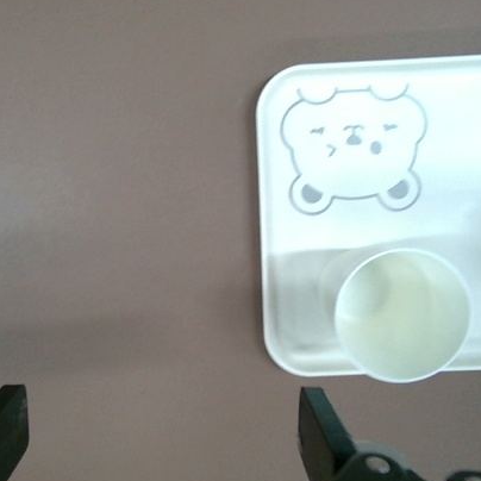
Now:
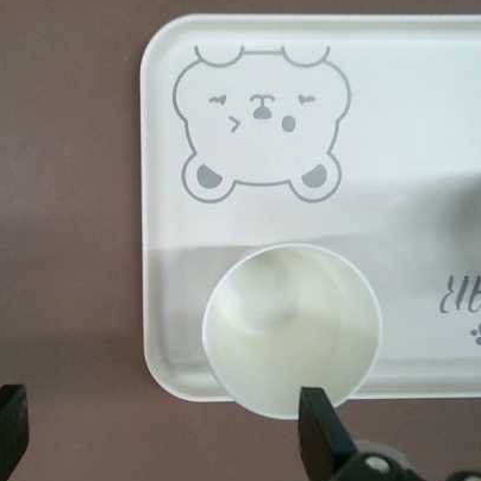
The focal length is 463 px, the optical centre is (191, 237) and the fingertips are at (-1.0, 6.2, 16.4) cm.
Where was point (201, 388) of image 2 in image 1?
[315, 365]
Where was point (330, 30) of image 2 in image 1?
[409, 70]
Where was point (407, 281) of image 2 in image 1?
[480, 272]
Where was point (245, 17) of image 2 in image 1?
[340, 64]
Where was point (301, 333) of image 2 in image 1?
[395, 320]
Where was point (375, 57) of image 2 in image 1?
[447, 90]
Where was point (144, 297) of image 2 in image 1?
[264, 293]
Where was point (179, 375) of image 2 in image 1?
[290, 355]
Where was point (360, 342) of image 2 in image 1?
[451, 324]
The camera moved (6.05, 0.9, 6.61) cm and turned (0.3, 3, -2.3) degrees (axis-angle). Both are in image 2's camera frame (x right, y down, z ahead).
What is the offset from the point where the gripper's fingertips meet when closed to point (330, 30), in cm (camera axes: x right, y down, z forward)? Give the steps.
In image 1: (409, 70)
Lens distortion: small
With the camera's turn undone = (409, 70) rotated by (-0.3, -3, 2.3) degrees = (386, 85)
Parallax in x = 386 - 330 = 56 px
Pixels from centre = 386 - 191 = 195 px
Depth = (focal length × move right - pixels from centre × move ahead) / parallax = (463 × 6.05 - 195 × 6.61) / 56 = (2801.15 - 1288.95) / 56 = 1512.2 / 56 = 27.0 cm
Right of the camera = (x - centre x) × depth / focal length = (330 - 191) × 27.0 / 463 = 8.1 cm
Down from the camera = (y - centre y) × depth / focal length = (30 - 237) × 27.0 / 463 = -12.1 cm
Offset = (right, down, depth) - fingertips = (8.1, -12.1, 27.0) - (-1.0, 6.2, 16.4) = (9.1, -18.3, 10.6) cm
Between the fingers? no
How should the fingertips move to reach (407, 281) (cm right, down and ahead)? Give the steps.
In image 1: (480, 272)
Lens distortion: small
With the camera's turn undone = (480, 272) rotated by (-0.3, -3, 2.3) degrees = (446, 284)
Parallax in x = 446 - 407 = 39 px
Pixels from centre = 446 - 191 = 255 px
Depth = (focal length × move right - pixels from centre × move ahead) / parallax = (463 × 6.05 - 255 × 6.61) / 39 = (2801.15 - 1685.55) / 39 = 1115.6 / 39 = 28.6 cm
Right of the camera = (x - centre x) × depth / focal length = (407 - 191) × 28.6 / 463 = 13.3 cm
Down from the camera = (y - centre y) × depth / focal length = (281 - 237) × 28.6 / 463 = 2.7 cm
Offset = (right, down, depth) - fingertips = (13.3, 2.7, 28.6) - (-1.0, 6.2, 16.4) = (14.3, -3.5, 12.2) cm
Between the fingers? no
